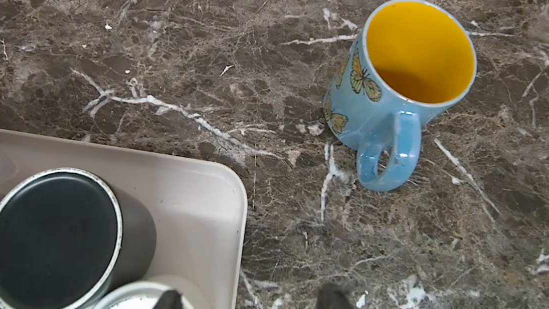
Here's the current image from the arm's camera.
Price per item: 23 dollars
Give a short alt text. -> Mug and tray on a marbled surface
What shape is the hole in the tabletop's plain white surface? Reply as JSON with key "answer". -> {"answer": "The surface isn't plain white; it's brownish-grey and marbled with white veins, and no hole is visible."}
Is the gripper going to be short of the blue mug at x=411, y=65 even after moving 10 cm in the direction it points? (Y/N) -> Y
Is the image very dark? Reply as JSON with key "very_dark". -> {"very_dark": false}
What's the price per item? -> 23 dollars
